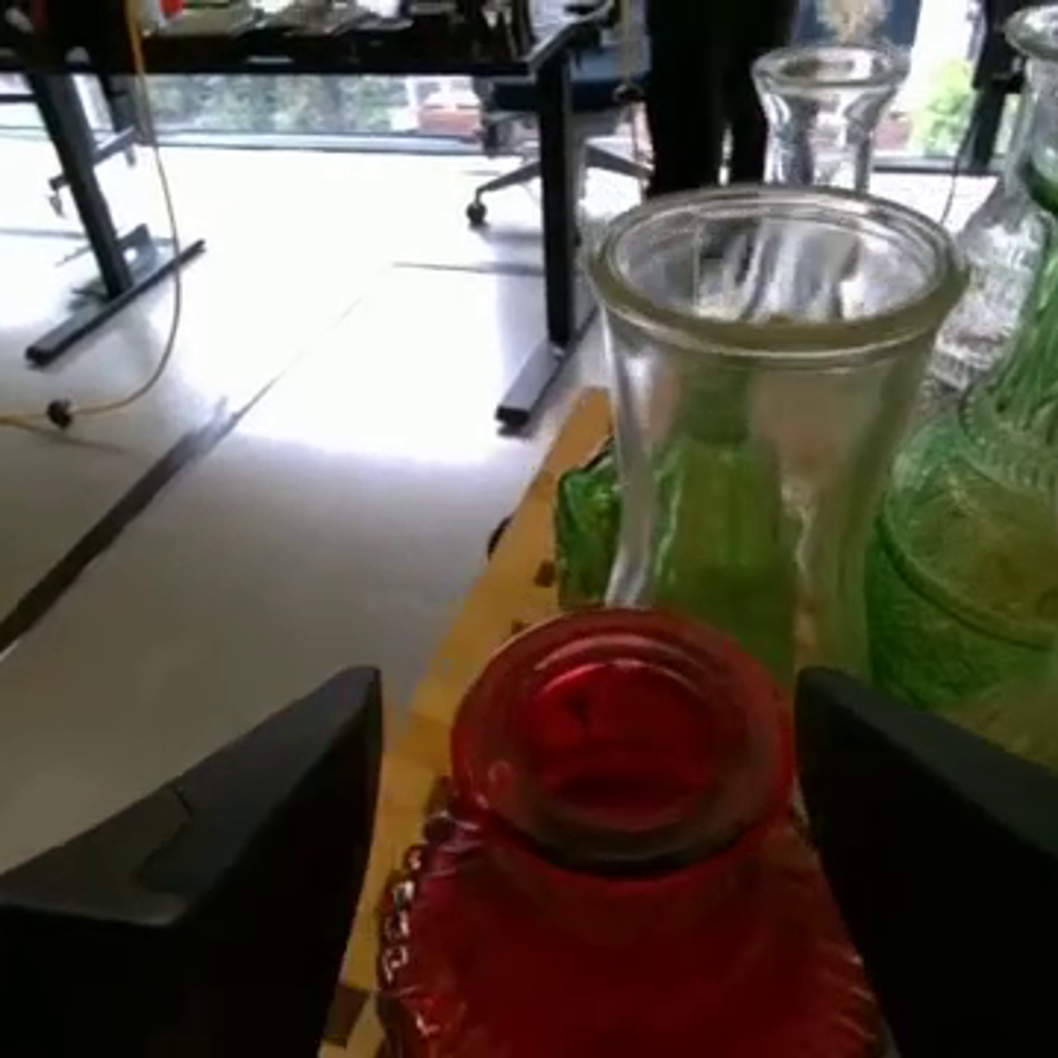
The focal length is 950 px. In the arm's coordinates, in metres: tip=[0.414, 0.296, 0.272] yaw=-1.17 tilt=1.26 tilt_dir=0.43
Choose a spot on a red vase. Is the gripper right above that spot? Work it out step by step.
Red vase: at (621, 794)
Where the gripper would land: (584, 705)
Error right in the image: about 0.003 m
Error up in the image: about -0.019 m
Image right, in the arm's axes = (cos(yaw), sin(yaw)) = (cos(-1.17), sin(-1.17)) = (0.390, -0.921)
Image up, in the arm's axes = (-sin(yaw), cos(yaw)) = (0.921, 0.390)
Move = error right * image right + error up * image up = 0.003 * (0.390, -0.921) + (-0.019) * (0.921, 0.390) = (-0.016, -0.010) m
Target = tip + move = (0.414, 0.296) + (-0.016, -0.010) = (0.398, 0.286) m
Length of the move = sqrt((-0.016)^2 + (-0.010)^2) = 0.019 m
Lined up (within 0.02 m)? 0.019 < 0.02, so yes
